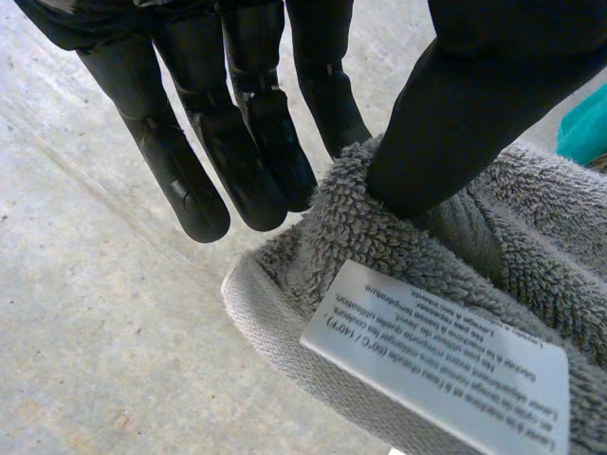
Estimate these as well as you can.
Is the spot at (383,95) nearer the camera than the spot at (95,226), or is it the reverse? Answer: The spot at (95,226).
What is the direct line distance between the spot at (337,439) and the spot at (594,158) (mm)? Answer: Approx. 619 mm.
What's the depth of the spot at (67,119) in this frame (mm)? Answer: Approx. 720 mm.
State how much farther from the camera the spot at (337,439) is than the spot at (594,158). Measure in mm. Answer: Approx. 126 mm.
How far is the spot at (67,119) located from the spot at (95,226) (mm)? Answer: Approx. 228 mm.
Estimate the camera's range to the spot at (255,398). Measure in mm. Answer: Approx. 653 mm.
